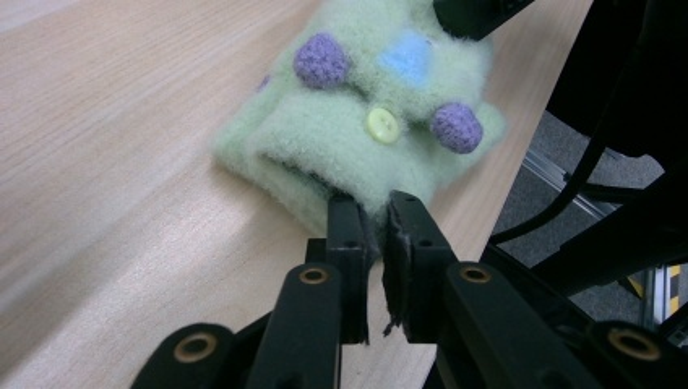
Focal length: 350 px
Input: Estimate how far from the lens pixel [202, 263] is.
Output: 11.0 centimetres
Input: Estimate how far from the lens pixel [279, 229] is.
Output: 12.3 centimetres
Input: Estimate how far from the lens pixel [125, 203] is.
Output: 11.0 centimetres
Input: Estimate how far from the lens pixel [646, 279] is.
Output: 117.5 centimetres
Input: Estimate how far from the lens pixel [23, 112] is.
Output: 11.3 centimetres
